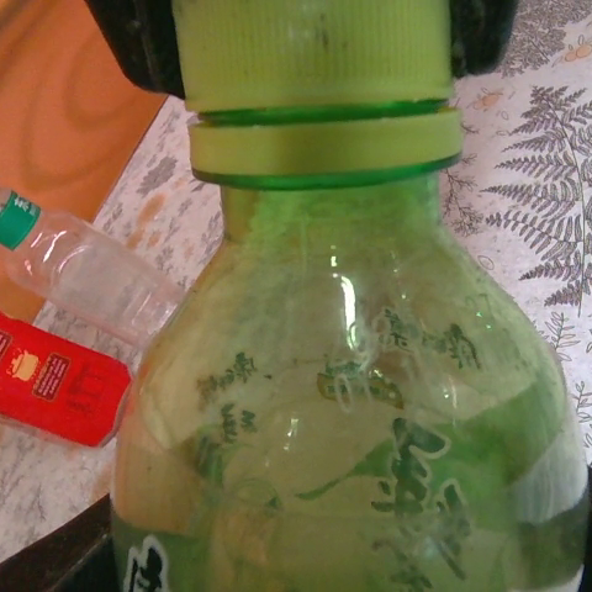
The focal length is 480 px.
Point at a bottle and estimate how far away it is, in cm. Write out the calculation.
Position in the image: (54, 253)
Endpoints: (37, 293), (77, 218)
Apparent span = sqrt((77 - 37)**2 + (293 - 218)**2) = 85 px
Actual span ~ 5.5 cm
Depth = focal length * actual span / apparent span = 480 * 5.5 / 85 = 31.1 cm
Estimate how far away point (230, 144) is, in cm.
6.1
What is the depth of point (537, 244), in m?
0.24
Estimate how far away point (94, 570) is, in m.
0.06
